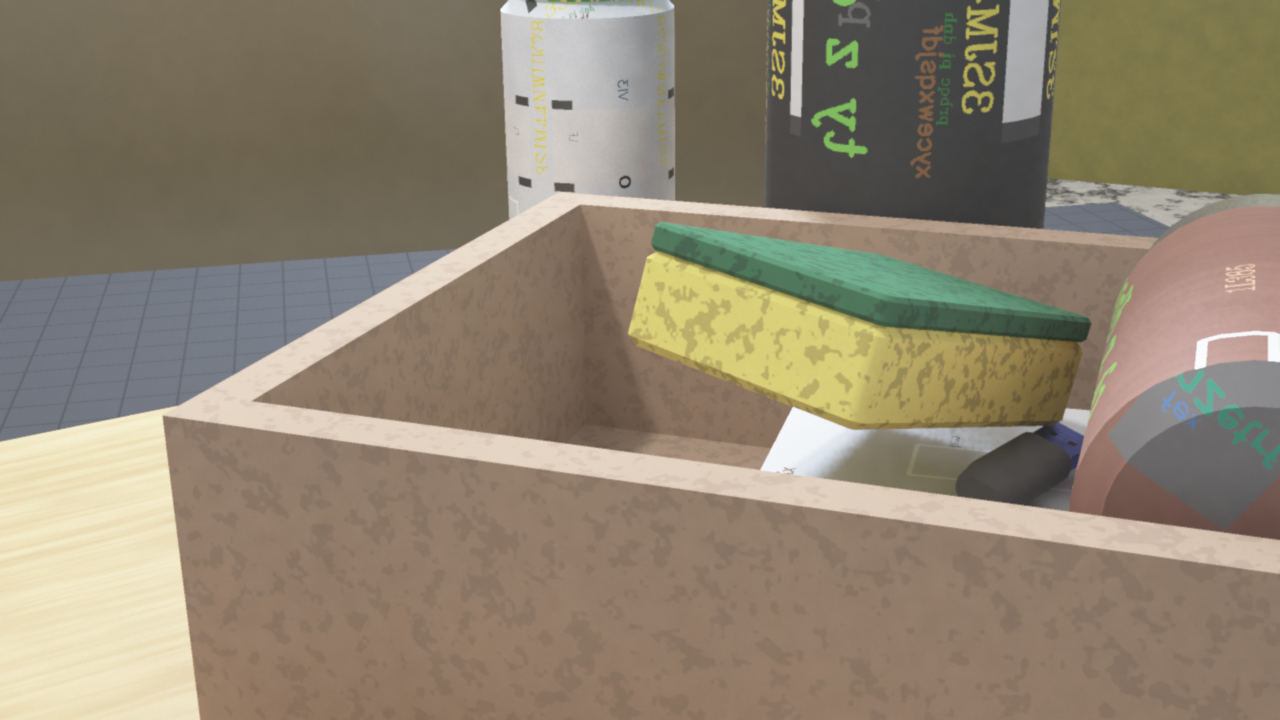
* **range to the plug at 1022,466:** 0.348 metres
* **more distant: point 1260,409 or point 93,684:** Point 93,684
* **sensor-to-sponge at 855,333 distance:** 0.296 metres
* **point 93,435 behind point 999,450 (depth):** 0.146 metres
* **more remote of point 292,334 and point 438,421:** Point 292,334
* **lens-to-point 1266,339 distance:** 0.273 metres
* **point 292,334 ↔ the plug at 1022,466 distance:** 0.331 metres
